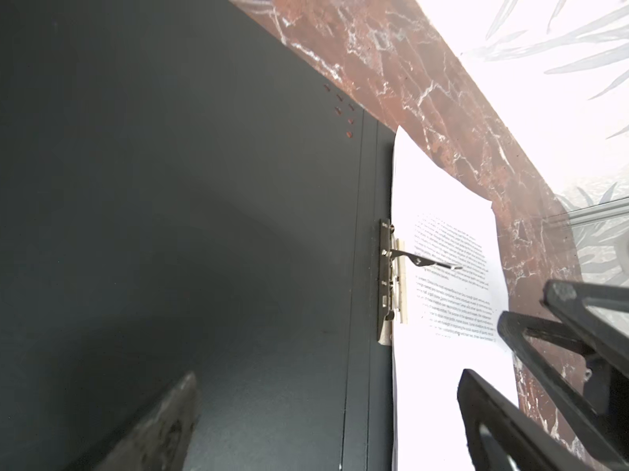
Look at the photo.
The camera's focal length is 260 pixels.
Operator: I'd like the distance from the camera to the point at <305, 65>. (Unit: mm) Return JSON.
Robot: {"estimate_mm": 227}
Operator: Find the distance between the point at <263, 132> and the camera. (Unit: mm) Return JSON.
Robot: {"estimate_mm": 186}
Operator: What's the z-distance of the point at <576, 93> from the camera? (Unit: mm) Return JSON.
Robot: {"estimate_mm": 496}
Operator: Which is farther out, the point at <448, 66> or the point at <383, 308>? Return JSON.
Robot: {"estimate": "point at <448, 66>"}
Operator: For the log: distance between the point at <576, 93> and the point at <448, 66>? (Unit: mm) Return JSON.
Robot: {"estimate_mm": 303}
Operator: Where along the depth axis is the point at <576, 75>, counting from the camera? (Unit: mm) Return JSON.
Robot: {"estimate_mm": 474}
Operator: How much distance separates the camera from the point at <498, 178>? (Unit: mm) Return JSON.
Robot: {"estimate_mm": 448}
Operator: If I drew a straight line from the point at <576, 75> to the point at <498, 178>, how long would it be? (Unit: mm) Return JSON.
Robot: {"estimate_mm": 257}
